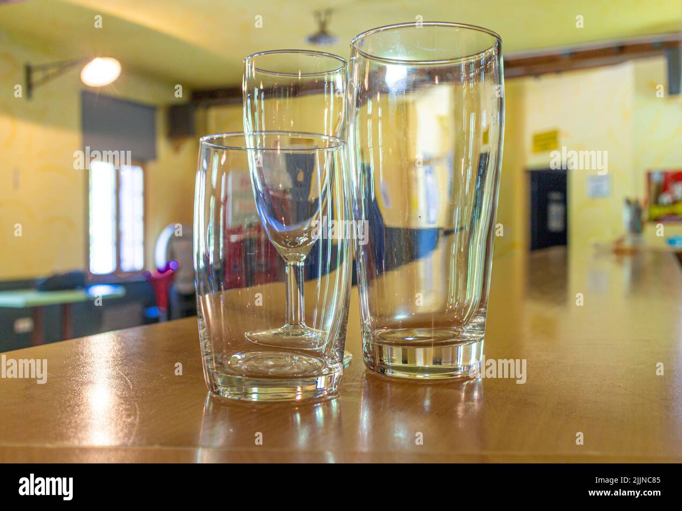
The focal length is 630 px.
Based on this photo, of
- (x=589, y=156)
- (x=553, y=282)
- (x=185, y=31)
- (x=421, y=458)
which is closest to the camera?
(x=421, y=458)

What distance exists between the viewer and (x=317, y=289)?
305 mm

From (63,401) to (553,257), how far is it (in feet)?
6.51

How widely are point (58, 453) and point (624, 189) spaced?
5.95 metres

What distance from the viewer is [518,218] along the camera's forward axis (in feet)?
20.0

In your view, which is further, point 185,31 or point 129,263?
point 129,263

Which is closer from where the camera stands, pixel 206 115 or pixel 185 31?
pixel 185 31

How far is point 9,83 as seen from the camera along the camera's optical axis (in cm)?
474

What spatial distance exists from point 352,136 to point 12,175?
198 inches

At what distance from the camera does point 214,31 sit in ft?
15.2

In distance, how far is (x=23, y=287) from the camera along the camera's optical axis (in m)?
4.70

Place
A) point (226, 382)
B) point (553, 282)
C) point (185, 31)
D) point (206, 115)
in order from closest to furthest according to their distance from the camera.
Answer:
point (226, 382) → point (553, 282) → point (185, 31) → point (206, 115)

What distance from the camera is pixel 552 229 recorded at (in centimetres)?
597

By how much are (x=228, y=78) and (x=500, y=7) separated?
2842 millimetres

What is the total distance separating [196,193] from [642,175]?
19.4 ft

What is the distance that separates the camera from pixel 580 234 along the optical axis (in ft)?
18.9

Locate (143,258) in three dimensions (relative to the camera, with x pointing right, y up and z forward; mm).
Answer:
(-1914, -28, 6051)

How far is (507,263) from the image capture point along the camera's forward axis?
156 centimetres

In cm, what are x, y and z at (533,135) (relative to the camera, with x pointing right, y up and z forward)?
(180, 113, 588)

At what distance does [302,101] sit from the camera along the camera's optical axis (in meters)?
0.44

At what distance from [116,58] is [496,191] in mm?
5494

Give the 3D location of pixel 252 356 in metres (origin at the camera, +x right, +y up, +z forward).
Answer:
(-0.04, -0.05, 0.30)

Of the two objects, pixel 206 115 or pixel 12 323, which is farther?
pixel 206 115
